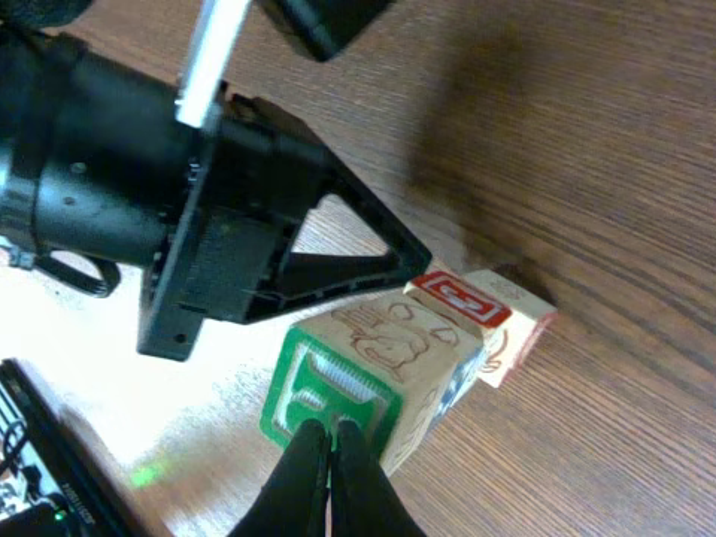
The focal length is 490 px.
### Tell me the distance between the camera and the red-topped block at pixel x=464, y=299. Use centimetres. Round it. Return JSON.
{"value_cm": 15}

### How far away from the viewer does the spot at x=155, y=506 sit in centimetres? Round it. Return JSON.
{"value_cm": 34}

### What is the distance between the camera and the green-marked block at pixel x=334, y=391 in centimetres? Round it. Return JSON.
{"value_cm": 10}

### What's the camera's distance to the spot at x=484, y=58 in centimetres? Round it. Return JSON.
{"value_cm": 20}

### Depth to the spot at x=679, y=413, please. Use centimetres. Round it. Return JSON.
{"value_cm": 17}

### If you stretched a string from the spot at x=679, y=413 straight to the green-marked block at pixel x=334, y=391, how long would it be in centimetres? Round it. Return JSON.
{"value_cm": 14}

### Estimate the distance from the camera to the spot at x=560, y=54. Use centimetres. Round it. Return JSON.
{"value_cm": 19}

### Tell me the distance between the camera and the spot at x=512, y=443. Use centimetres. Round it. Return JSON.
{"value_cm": 20}

